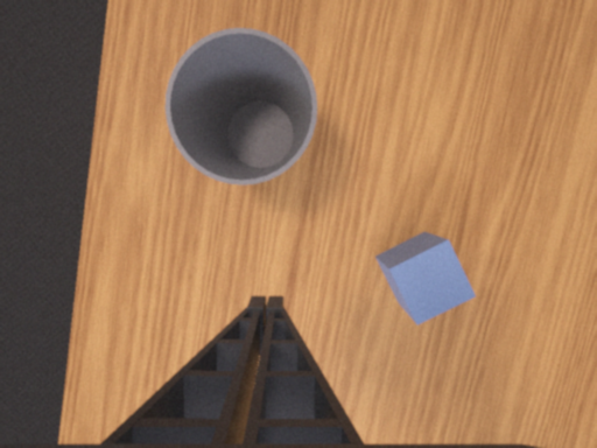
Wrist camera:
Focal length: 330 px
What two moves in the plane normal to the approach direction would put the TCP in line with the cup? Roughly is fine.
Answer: 34 millimetres left and 126 millimetres up
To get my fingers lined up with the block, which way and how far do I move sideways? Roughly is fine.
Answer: 115 millimetres right
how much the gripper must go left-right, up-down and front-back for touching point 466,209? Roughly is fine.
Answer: 171 millimetres right, 36 millimetres up and 164 millimetres forward
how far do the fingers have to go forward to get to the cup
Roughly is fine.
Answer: around 163 millimetres
